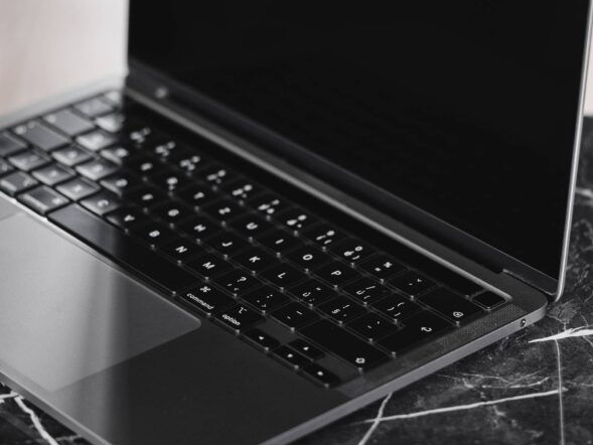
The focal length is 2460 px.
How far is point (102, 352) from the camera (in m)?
1.063
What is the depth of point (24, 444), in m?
1.030
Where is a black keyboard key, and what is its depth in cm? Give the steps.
Position in the image: (123, 248)
Opposite edges: (55, 211), (187, 286)
Apparent size = sqrt((187 - 55)^2 + (286 - 211)^2) = 152 px
Physical size ≈ 7.1 cm
Distance = focal length * physical size / apparent size = 2460 * 7.1 / 152 = 114.9 cm
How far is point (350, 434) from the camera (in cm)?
104.0
